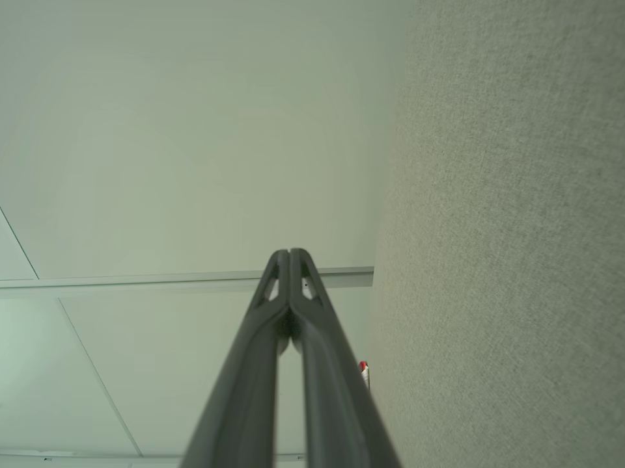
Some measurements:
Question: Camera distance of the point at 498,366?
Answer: ~18.1 cm

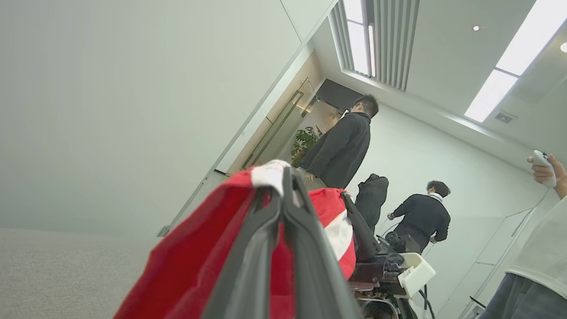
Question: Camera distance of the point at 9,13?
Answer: ~42.4 cm

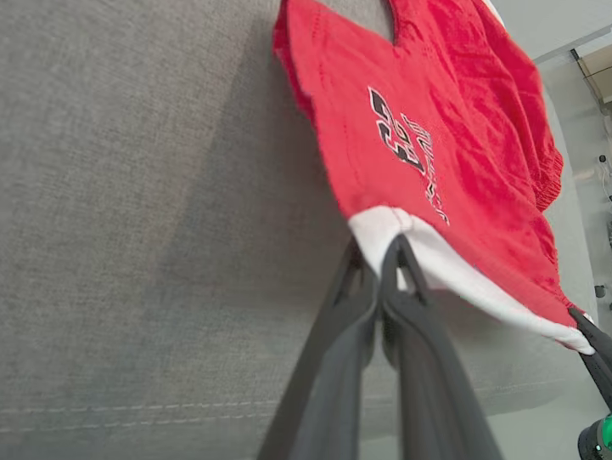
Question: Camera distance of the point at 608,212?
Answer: ~252.5 cm

